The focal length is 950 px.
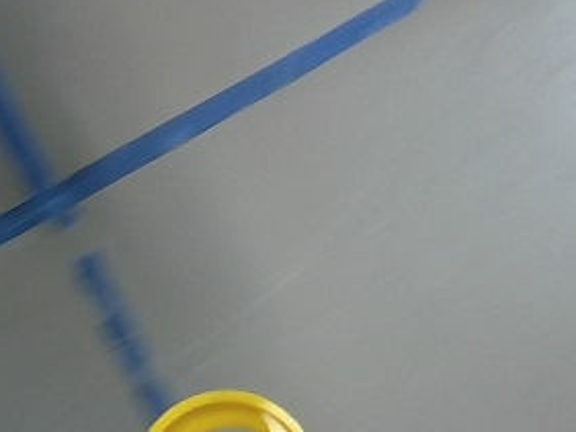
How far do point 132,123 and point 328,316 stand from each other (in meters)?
0.109

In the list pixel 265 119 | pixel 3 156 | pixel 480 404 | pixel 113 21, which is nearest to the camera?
pixel 3 156

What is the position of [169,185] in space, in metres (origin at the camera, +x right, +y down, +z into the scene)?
(-0.044, -0.012, 0.353)

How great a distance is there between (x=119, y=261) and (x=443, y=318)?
0.473 feet

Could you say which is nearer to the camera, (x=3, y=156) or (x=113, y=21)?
(x=3, y=156)

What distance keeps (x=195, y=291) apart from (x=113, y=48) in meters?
0.095

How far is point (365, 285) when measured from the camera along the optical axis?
0.390 m

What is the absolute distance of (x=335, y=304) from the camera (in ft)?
1.254

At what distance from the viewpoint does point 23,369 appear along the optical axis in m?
0.320

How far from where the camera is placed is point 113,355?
1.104 feet

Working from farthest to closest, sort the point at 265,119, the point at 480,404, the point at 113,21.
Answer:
the point at 480,404 > the point at 265,119 > the point at 113,21

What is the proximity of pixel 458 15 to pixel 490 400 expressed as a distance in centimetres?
16.6

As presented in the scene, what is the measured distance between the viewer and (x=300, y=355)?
1.223ft

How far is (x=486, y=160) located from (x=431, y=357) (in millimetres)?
89

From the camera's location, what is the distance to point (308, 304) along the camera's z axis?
37.7 cm

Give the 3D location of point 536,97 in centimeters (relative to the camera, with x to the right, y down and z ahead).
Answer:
(10.9, -5.3, 44.1)

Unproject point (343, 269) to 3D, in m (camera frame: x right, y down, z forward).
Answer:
(0.022, 0.021, 0.385)

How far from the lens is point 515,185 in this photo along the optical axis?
431 millimetres

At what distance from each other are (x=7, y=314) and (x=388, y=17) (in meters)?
0.201

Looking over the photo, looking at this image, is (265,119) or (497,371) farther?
(497,371)

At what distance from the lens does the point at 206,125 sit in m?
0.362

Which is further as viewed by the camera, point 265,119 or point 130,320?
point 265,119

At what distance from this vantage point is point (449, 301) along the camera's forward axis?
0.409 m
